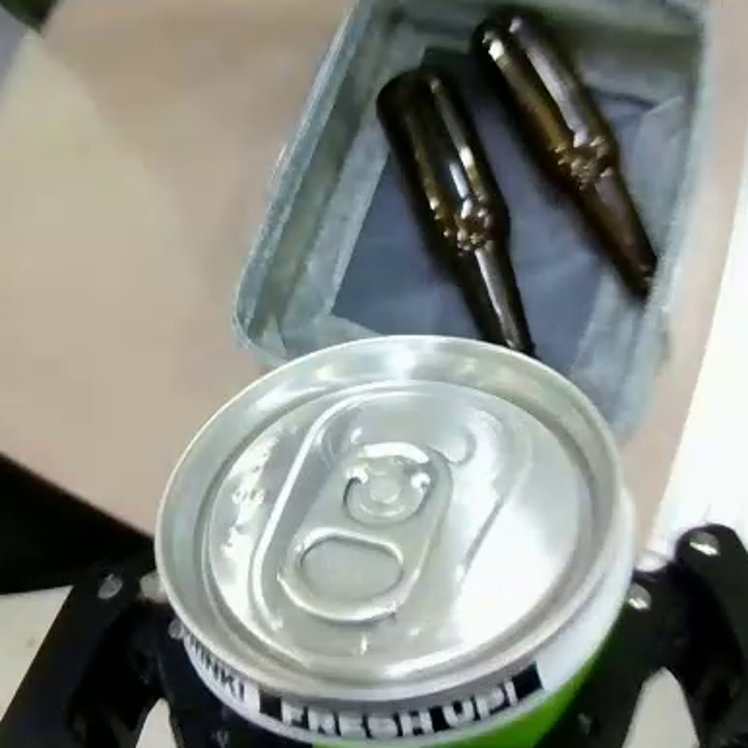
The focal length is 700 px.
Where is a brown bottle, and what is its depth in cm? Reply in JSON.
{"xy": [454, 190], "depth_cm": 39.8}
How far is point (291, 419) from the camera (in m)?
0.102
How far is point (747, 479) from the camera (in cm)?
45.8
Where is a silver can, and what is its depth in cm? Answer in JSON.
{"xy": [392, 545], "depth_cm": 8.2}
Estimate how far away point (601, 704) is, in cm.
7.7
